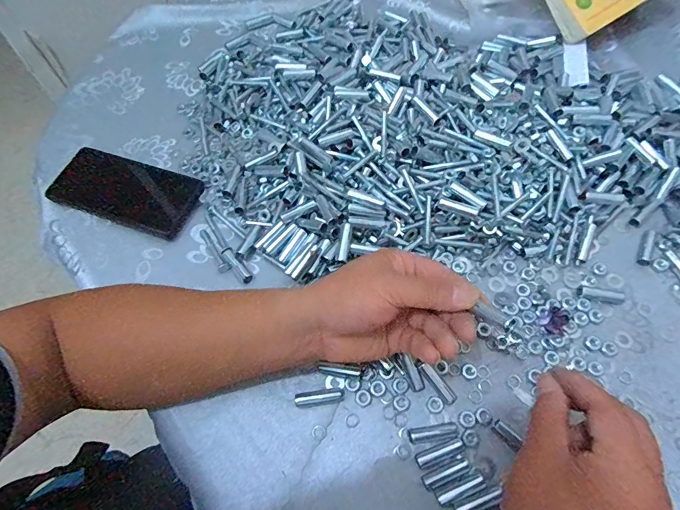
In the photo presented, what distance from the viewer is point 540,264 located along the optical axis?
40.2cm

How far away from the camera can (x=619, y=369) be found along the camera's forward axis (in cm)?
35.7

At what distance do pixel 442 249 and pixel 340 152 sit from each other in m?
0.15

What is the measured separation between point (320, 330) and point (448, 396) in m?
0.14

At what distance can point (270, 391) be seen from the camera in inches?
13.94

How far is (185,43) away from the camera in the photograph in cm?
56.9

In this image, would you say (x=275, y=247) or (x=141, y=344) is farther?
(x=275, y=247)

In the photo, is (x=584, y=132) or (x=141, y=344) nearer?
(x=141, y=344)

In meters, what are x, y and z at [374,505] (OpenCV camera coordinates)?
(0.027, 0.194, 0.313)

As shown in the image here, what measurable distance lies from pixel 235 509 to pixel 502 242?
33.7cm

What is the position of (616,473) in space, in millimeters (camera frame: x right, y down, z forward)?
(159, 125, 231)

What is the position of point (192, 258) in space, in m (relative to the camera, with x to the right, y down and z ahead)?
(-0.150, 0.004, 0.411)

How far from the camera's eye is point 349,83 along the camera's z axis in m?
0.48

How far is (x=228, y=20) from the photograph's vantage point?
58.3 centimetres

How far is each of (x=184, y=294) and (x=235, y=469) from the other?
0.488 feet

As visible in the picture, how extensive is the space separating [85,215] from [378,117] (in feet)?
1.11

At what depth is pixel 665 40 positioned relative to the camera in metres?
0.55

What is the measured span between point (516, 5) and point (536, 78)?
161 mm

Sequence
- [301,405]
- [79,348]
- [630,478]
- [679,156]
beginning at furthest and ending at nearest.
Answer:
[679,156]
[301,405]
[79,348]
[630,478]

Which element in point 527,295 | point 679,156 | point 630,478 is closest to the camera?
point 630,478

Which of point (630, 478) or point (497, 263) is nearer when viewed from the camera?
point (630, 478)

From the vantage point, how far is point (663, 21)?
56.6 centimetres

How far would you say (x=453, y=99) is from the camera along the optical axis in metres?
0.46
